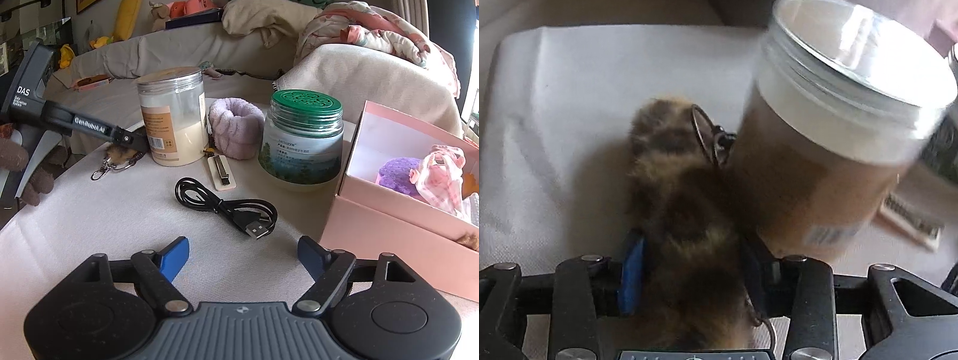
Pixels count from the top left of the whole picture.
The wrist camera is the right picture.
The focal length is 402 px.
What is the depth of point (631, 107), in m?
0.236
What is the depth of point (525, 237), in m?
0.161
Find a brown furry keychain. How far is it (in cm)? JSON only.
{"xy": [685, 219], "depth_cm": 13.7}
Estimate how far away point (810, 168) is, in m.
0.129
